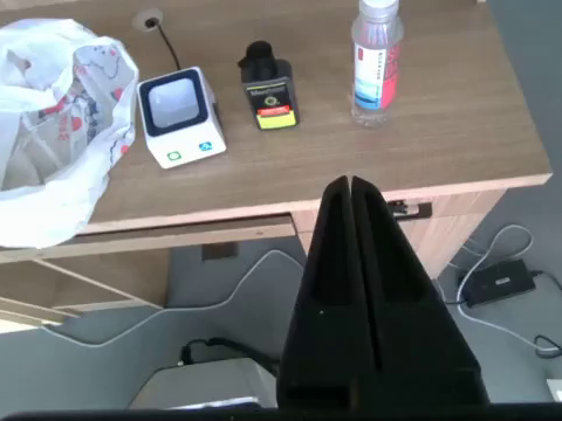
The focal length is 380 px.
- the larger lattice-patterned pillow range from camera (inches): not visible
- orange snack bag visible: N
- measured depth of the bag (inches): 25.7
